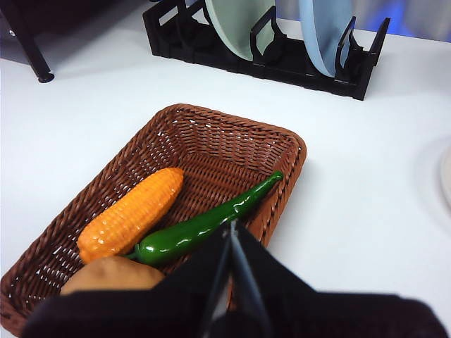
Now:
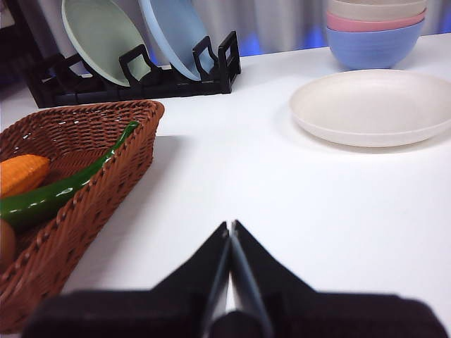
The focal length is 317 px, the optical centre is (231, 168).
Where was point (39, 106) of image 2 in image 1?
[153, 54]
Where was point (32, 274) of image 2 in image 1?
out of view
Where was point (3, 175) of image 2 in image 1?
[152, 201]
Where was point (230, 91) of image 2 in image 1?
[363, 97]
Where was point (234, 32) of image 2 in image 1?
[387, 20]
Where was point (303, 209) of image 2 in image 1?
hidden
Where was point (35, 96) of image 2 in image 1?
[151, 43]
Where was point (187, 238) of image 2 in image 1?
hidden
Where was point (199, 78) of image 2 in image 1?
[332, 75]
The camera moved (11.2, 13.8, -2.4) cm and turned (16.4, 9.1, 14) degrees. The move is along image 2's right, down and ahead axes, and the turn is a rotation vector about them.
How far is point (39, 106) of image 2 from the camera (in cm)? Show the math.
In image 1: (153, 54)
Lens distortion: small
With the camera's turn undone = (153, 54) rotated by (-16.4, -9.1, -14) degrees = (88, 173)
Shift in y = 173 - 106 = 67 px
Pixels from centre = 173 - 168 = 5 px
Depth = (focal length · move down - pixels from centre · move ahead) / shift = (317 · 13.8 - 5 · (-2.4)) / 67 = (4374.6 - (-12)) / 67 = 4386.6 / 67 = 65.5 cm
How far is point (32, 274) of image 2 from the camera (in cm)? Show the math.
In image 1: out of view, so can't triangulate
Depth ≈ 19.1 cm
